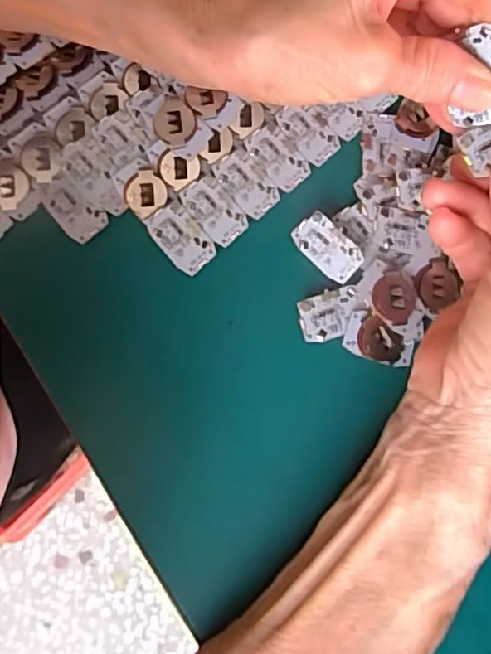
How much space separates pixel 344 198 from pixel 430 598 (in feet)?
0.467

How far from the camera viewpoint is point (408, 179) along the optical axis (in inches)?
9.44

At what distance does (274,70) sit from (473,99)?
7.5 cm

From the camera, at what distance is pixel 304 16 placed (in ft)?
0.543

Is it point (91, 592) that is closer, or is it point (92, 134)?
point (92, 134)

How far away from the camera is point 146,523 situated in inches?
10.32

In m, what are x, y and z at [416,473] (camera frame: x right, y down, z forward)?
(0.054, 0.041, 0.200)

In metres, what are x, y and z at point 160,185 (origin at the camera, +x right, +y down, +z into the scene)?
(-0.036, -0.062, 0.246)

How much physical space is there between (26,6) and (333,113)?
134 mm

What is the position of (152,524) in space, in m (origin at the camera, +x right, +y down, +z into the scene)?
(-0.035, 0.070, 0.262)

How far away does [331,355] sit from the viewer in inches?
10.01

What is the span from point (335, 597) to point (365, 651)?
0.050 feet

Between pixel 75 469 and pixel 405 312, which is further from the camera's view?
pixel 75 469

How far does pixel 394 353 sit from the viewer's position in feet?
0.830

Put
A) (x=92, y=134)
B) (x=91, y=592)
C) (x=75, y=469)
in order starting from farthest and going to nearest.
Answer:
(x=91, y=592) > (x=75, y=469) > (x=92, y=134)

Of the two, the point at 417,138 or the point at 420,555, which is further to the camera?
the point at 417,138

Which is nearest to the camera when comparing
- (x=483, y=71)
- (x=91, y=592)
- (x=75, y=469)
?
(x=483, y=71)

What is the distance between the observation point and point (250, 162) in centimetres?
24.8

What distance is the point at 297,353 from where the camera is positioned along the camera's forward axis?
0.839ft

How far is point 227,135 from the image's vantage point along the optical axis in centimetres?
24.5

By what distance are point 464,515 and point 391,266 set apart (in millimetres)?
97

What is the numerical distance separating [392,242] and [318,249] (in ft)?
0.103

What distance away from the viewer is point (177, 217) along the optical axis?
0.816ft
